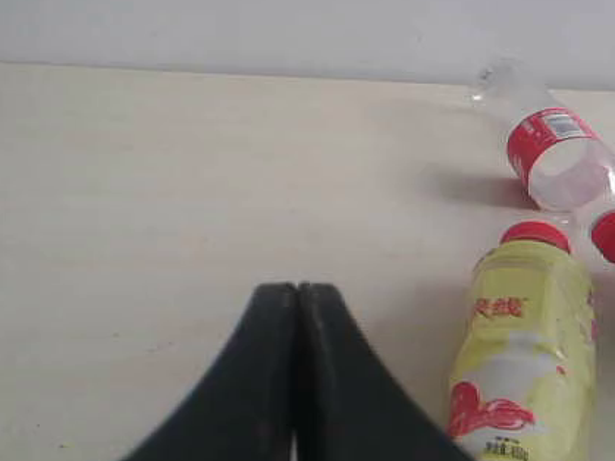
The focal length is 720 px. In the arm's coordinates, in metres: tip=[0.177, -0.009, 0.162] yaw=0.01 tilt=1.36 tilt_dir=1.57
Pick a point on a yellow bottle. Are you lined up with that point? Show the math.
Yellow bottle: at (526, 375)
Where the gripper would land if it went straight down: below the picture
Offset right in the picture ~ 0.108 m
Offset up in the picture ~ 0.123 m
Picture right, in the arm's axes = (cos(yaw), sin(yaw)) = (cos(0.01), sin(0.01)) = (1.000, 0.010)
Picture up, in the arm's axes = (-sin(yaw), cos(yaw)) = (-0.010, 1.000)
Move = offset right * picture right + offset up * picture up = 0.108 * (1.000, 0.010) + 0.123 * (-0.010, 1.000) = (0.107, 0.124) m
Target = tip + move = (0.177, -0.009) + (0.107, 0.124) = (0.284, 0.115) m
Length of the move = sqrt(0.107**2 + 0.124**2) = 0.164 m
Lined up (within 0.02 m)? 0.164 >= 0.02, so no
